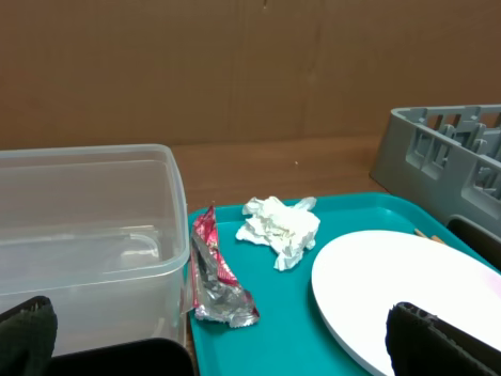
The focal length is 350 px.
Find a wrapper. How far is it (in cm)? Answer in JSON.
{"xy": [213, 280], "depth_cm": 30.0}
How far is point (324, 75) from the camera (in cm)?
61.2
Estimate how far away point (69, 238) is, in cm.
37.6
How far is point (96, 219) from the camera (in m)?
0.384
